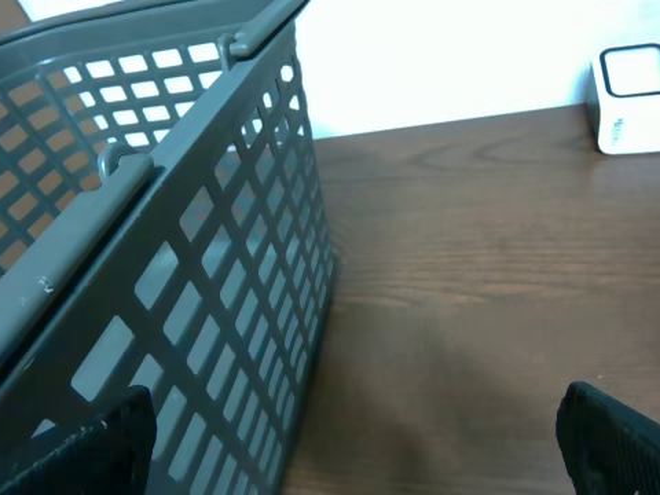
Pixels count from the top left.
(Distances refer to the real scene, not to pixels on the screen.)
[request] Any idea how far pixel (528, 21) is from pixel (190, 153)? Tell me briefly.
[reply] About 552 mm, straight-line.
[request] If you measured from the camera, how much farther would pixel (475, 171) be than pixel (190, 153)? Tell me briefly.
[reply] Looks like 389 mm.
[request] How far is pixel (475, 171) to pixel (569, 83)? Tell me briefly.
[reply] Estimated: 202 mm.
[request] Measure the straight-line distance from pixel (367, 334) to pixel (534, 330). Tell me briefly.
[reply] 146 mm
[request] Give me the range from the camera to pixel (534, 330). Tell me briefly.
[reply] Roughly 373 mm from the viewpoint.
[request] Pixel (648, 431) — depth? Tell me briefly.
[reply] The depth is 74 mm.
[request] I'm trying to tell which is farther from the camera, pixel (367, 334) or pixel (528, 21). Tell me briefly.
[reply] Pixel (528, 21), it's more distant.
[request] Need depth of pixel (569, 83) from the camera. Tell me briefly.
[reply] Around 591 mm.
